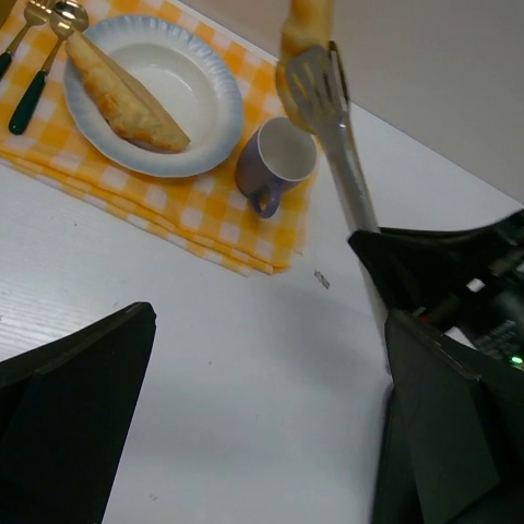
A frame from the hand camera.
From the camera's point of view, which is nearer: the yellow checked placemat at column 201, row 213 or the golden bread roll at column 135, row 115? Answer: The golden bread roll.
In the real world, how wide is the golden bread roll at column 135, row 115? No need to be exact. Answer: ~2 inches.
If I drew a straight line from the golden bread roll at column 135, row 115 to the mug at column 278, row 157, how long would it be? No need to be exact. Answer: ~7 inches.
